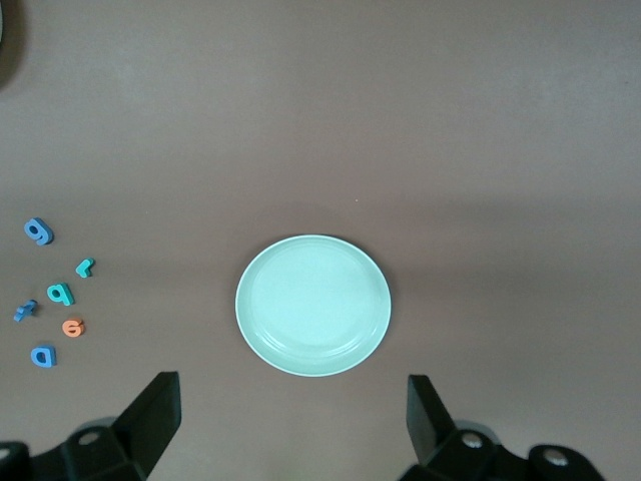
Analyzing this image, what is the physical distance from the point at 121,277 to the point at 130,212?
9.1cm

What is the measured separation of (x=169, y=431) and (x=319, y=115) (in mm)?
385

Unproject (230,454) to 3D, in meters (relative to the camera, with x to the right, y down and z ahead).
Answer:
(-0.143, 0.329, 0.596)

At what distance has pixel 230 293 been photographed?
1.704ft

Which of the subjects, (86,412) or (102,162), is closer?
(102,162)

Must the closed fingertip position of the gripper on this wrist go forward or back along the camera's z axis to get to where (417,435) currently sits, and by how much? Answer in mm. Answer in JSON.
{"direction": "back", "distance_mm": 31}

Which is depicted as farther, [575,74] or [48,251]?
[48,251]

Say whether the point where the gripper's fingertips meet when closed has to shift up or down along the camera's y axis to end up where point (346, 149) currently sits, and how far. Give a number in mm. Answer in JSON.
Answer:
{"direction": "up", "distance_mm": 170}

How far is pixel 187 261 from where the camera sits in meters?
0.51

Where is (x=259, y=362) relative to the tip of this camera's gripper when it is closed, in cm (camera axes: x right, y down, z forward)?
(-7.9, 11.1, 38.4)

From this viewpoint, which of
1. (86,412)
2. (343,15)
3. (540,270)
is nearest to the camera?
(343,15)

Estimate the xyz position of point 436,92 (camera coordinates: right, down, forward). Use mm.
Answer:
(130, -172, 444)

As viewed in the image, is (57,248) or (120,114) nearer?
(120,114)

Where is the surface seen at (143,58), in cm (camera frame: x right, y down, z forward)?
(-20.6, -21.0, 44.1)

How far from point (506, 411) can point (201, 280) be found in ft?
1.55

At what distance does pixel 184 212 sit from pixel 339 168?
202mm

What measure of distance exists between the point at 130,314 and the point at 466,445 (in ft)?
1.73

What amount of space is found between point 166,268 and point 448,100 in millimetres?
409

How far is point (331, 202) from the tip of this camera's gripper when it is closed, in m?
0.34

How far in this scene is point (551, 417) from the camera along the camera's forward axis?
56.0 cm

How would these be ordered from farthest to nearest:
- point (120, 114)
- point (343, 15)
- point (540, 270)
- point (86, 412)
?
point (86, 412)
point (540, 270)
point (120, 114)
point (343, 15)

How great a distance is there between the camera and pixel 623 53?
1.404ft

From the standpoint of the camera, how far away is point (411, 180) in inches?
18.58

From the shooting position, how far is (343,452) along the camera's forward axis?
58.9 centimetres

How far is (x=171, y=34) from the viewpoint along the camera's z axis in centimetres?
43.4

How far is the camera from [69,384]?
0.57 metres

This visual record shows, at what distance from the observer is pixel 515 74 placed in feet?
1.43
